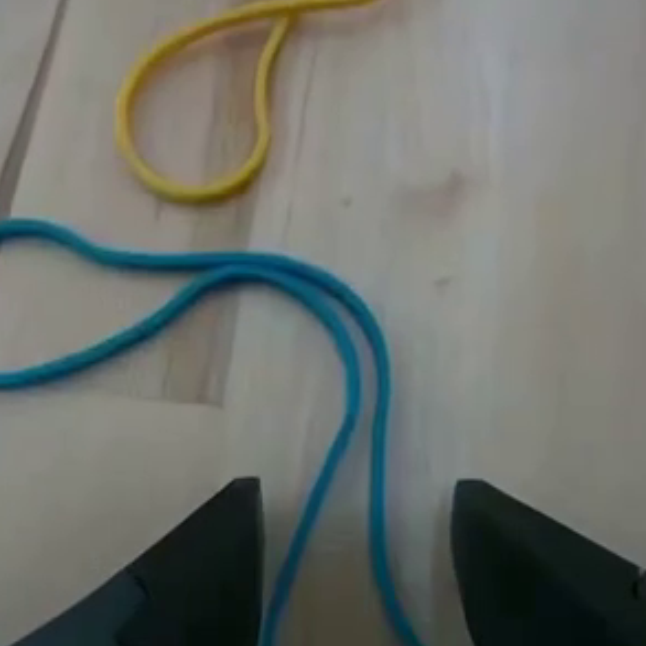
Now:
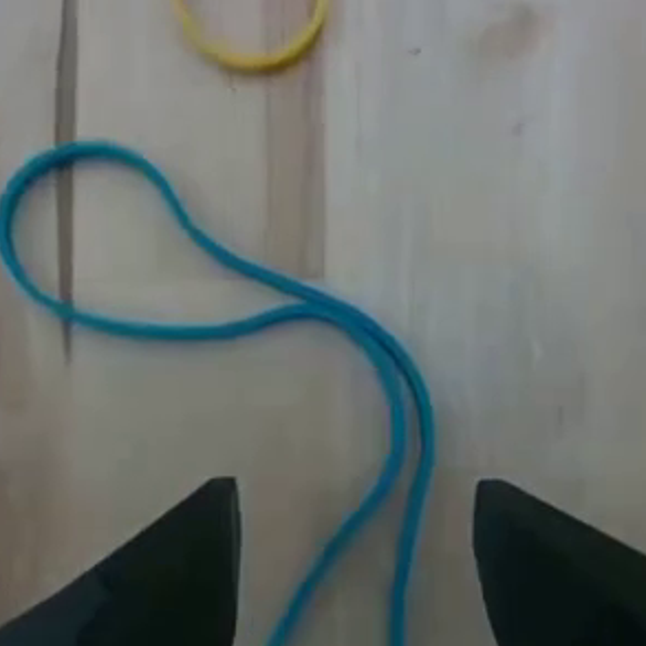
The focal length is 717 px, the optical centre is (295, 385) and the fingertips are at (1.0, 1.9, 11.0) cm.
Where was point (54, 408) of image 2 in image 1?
out of view
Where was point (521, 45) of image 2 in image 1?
[452, 207]
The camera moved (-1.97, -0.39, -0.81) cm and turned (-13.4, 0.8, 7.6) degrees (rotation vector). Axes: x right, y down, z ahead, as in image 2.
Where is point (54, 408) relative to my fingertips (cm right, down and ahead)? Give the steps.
Match in image 1: out of view, so can't triangulate
Depth ≈ 12.2 cm
Right of the camera = (x − centre x) × depth / focal length = (54 − 295) × 12.2 / 717 = -4.1 cm
Down from the camera = (y − centre y) × depth / focal length = (408 − 385) × 12.2 / 717 = 0.4 cm
From the fingertips = (right, down, depth) − fingertips = (-4.1, 0.4, 12.2) − (1.0, 1.9, 11.0) = (-5.1, -1.5, 1.2) cm
If I closed now, would that point be between the fingertips? no
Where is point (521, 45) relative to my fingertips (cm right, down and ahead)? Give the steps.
Match in image 1: (452, 207)
Lens distortion: small
With the camera's turn undone = (452, 207) rotated by (13.4, -0.8, -7.6) degrees = (417, -6)
Shift in x = 417 − 521 = -104 px
Pixels from centre = 417 − 295 = 122 px
Depth = (focal length × move right − pixels from centre × move ahead) / shift = (717 × (-1.97) − 122 × (-0.81)) / (-104) = (-1412.49 − (-98.82)) / (-104) = -1313.67 / (-104) = 12.6 cm
Right of the camera = (x − centre x) × depth / focal length = (521 − 295) × 12.6 / 717 = 4.0 cm
Down from the camera = (y − centre y) × depth / focal length = (45 − 385) × 12.6 / 717 = -6.0 cm
From the fingertips = (right, down, depth) − fingertips = (4.0, -6.0, 12.6) − (1.0, 1.9, 11.0) = (3.0, -7.9, 1.6) cm
If I closed now, would that point be between the fingertips? no
